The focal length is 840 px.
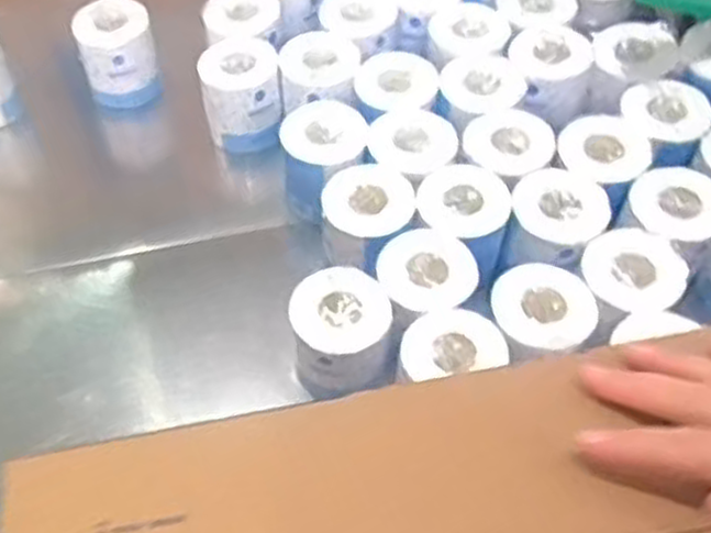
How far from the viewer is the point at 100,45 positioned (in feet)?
3.607

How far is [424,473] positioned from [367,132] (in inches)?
25.86

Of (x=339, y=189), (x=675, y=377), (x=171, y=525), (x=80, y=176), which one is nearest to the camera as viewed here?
(x=171, y=525)

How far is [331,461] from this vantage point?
385 mm

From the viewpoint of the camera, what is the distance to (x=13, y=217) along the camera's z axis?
1.194 m

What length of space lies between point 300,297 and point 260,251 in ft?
0.463

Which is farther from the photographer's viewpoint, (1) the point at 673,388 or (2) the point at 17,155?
(2) the point at 17,155

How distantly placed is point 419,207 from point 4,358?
509mm

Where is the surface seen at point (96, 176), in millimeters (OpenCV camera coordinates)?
(-473, -164, 1517)

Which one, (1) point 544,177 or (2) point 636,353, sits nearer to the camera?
(2) point 636,353

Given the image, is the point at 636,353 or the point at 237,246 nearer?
the point at 636,353

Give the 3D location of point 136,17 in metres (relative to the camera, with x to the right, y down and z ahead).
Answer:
(-0.287, -0.324, 1.109)

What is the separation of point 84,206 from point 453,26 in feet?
2.590

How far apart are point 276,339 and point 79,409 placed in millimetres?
231

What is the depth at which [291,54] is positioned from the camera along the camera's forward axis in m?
1.091

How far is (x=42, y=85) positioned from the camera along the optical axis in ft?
4.702

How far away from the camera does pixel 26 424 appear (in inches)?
35.35

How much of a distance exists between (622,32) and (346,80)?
13.72 inches

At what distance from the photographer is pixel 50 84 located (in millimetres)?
1431

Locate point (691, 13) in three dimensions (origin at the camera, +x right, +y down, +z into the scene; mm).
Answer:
(383, -288, 1042)

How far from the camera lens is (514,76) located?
104.9 centimetres

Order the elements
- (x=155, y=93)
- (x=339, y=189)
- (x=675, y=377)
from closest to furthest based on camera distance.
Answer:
(x=675, y=377) → (x=339, y=189) → (x=155, y=93)

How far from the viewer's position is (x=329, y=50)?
1.082 m
